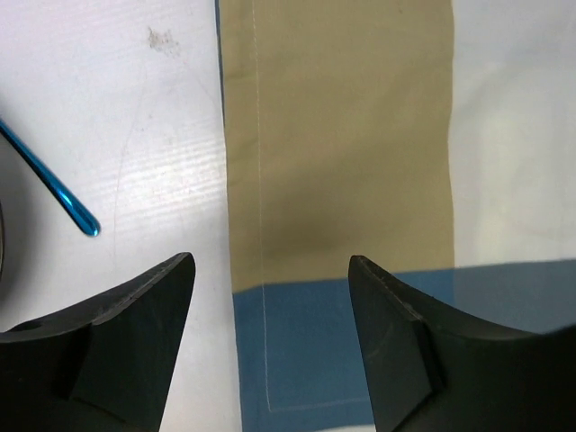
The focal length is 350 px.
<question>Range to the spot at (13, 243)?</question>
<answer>Maybe 22.3 cm.</answer>
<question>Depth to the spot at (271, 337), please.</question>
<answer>I'd estimate 24.2 cm.</answer>
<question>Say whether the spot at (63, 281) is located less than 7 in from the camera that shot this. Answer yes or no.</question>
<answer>No</answer>
